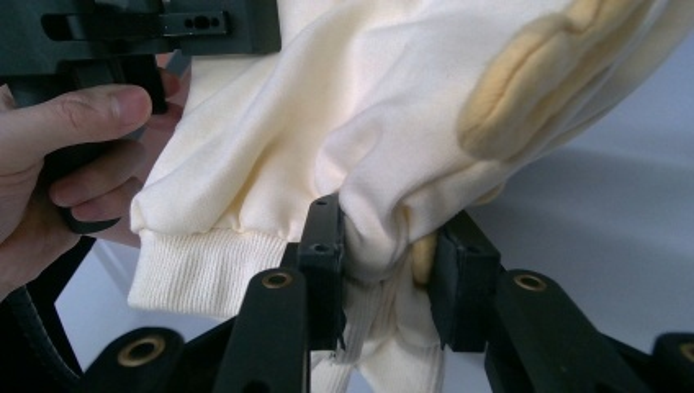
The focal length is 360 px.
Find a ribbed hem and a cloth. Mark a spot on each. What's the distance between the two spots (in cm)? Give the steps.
Ribbed hem: pixel (195, 271), depth ≈ 11.0 cm
Cloth: pixel (275, 133), depth ≈ 10.9 cm
Offset across the image ≈ 4.9 cm
Depth offset = 11.0 - 10.9 = 0.1 cm
Total distance = √(offset across the image² + depth offset²) = √(4.9² + 0.1²) = 4.9 cm
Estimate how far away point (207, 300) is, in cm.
11.0
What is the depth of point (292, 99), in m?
0.104
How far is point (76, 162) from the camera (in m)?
0.170
